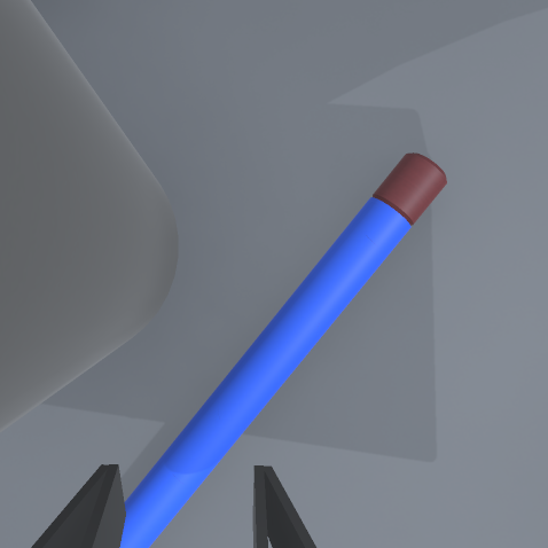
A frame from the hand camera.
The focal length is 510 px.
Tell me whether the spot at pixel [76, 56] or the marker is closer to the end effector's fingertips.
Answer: The marker
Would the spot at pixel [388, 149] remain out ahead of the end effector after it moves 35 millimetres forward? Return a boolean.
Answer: True
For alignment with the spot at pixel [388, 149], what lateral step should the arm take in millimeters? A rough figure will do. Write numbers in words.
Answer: Right forty-nine millimetres
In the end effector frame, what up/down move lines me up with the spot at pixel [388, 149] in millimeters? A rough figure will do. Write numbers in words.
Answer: Up forty-nine millimetres
